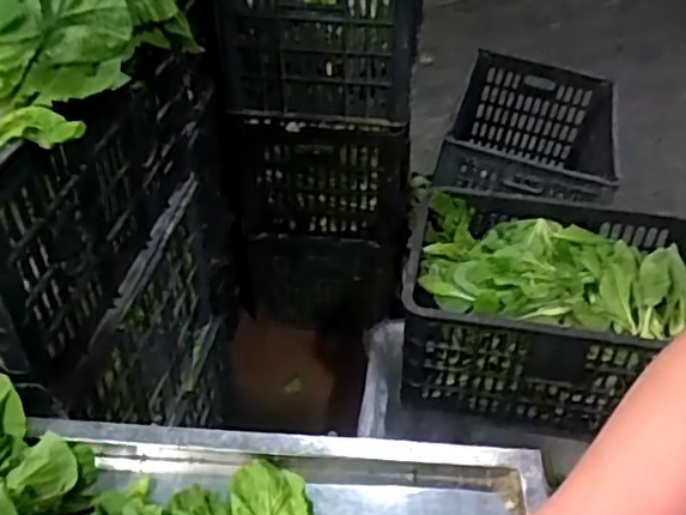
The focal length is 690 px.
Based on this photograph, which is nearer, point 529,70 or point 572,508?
point 572,508

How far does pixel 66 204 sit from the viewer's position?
69.1cm

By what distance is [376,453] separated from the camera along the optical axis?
0.569 metres

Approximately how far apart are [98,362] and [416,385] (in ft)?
1.820

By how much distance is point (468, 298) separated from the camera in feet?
3.663

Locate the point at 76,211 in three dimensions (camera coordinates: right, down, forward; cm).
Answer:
(-27.8, -4.8, 71.9)

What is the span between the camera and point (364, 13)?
3.535 ft

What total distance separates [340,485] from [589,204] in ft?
2.804

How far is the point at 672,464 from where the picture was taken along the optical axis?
1.024 ft

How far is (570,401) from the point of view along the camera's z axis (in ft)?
3.690

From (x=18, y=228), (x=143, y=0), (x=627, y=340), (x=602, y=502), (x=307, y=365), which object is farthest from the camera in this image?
(x=307, y=365)

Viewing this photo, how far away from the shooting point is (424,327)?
1.064m

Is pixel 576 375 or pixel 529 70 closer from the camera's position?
pixel 576 375

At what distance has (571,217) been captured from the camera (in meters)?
1.225

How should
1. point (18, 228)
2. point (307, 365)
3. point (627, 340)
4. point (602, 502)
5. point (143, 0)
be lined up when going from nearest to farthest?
1. point (602, 502)
2. point (18, 228)
3. point (143, 0)
4. point (627, 340)
5. point (307, 365)

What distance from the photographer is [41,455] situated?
20.58 inches

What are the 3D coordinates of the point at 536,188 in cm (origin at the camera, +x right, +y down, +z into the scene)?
(35.7, -12.7, 126.9)

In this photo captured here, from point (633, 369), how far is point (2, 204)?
88.9cm

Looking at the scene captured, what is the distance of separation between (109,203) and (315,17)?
477mm

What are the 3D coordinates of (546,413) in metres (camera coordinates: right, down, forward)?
(0.342, 0.263, 1.161)

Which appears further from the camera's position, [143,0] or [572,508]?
[143,0]

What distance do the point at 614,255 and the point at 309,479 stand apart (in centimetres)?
77.9

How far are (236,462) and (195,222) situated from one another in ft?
2.386
